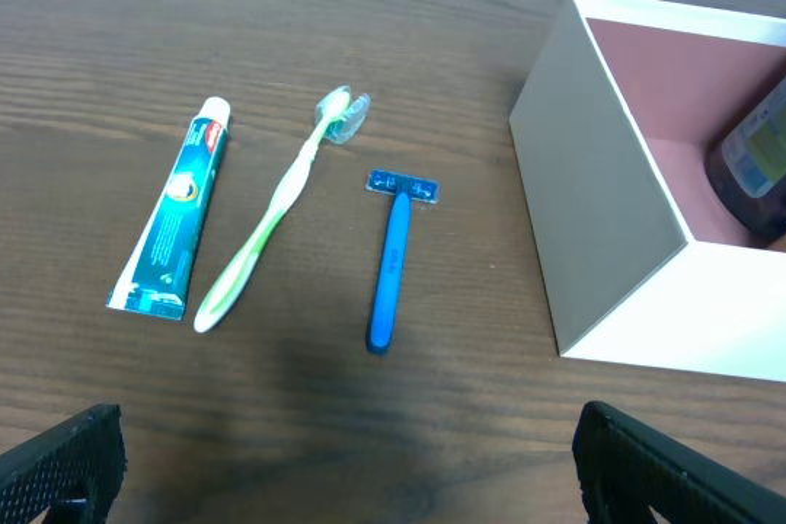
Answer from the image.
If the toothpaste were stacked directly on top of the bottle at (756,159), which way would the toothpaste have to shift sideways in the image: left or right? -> Right.
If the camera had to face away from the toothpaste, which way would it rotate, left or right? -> Right.
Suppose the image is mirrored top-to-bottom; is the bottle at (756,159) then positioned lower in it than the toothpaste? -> Yes.
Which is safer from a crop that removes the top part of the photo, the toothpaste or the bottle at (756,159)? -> The toothpaste.
